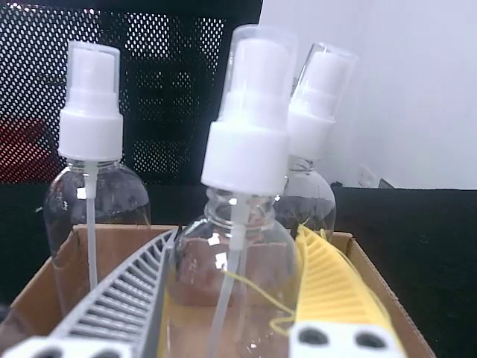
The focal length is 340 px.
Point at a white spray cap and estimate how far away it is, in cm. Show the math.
Pixel: (90, 117)
Opposite edges: (89, 161), (95, 44)
Size in pixels = sqrt((95 - 89)^2 + (161 - 44)^2) = 117 px
True size ≈ 4.1 cm
Distance from the camera = focal length * true size / size in pixels = 340 * 4.1 / 117 = 11.9 cm
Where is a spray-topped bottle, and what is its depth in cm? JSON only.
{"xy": [305, 203], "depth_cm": 13.6}
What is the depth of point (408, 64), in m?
1.19
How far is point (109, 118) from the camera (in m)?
0.12
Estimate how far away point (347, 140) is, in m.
1.61
